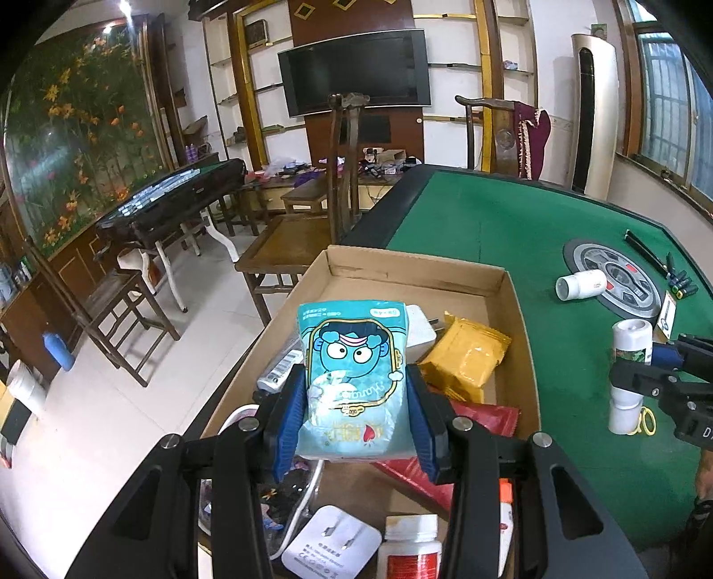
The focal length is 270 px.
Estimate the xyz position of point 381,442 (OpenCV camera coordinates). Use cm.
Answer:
(1.0, 5.5, 9.7)

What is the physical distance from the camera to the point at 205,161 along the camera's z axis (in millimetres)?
2481

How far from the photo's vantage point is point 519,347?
0.189m

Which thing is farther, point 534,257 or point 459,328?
point 534,257

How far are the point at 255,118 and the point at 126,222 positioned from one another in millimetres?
1870

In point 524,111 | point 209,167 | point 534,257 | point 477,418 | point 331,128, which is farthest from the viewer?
point 209,167

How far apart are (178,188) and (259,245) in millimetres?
690

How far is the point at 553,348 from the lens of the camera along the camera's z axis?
0.221 metres

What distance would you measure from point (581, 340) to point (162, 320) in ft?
5.493

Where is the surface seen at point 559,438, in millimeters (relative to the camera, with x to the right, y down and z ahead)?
(164, 112, 153)

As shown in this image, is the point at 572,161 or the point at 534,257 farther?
the point at 572,161

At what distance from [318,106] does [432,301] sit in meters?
2.390

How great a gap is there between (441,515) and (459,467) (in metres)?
0.113

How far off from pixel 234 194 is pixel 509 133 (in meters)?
2.248

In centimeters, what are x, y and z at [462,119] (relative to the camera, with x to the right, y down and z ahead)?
(85.8, -145.6, 173.5)

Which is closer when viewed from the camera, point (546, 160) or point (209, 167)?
point (209, 167)

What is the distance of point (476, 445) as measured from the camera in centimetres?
6.5

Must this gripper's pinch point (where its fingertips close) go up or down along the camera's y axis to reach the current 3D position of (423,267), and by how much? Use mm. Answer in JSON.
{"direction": "up", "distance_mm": 69}

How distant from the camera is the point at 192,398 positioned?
1.065 meters

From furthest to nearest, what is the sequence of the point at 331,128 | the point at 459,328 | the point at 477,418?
1. the point at 331,128
2. the point at 459,328
3. the point at 477,418

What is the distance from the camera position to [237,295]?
1.627m

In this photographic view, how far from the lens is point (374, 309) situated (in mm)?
127

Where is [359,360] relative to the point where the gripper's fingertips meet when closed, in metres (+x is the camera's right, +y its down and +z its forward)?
(0.002, -0.009, -0.018)

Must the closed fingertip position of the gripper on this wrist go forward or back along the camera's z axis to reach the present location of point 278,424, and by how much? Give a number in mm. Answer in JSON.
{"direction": "back", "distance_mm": 54}

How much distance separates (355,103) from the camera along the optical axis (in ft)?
2.159

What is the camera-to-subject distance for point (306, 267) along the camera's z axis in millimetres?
876

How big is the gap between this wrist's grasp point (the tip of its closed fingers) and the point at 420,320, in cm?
10.9
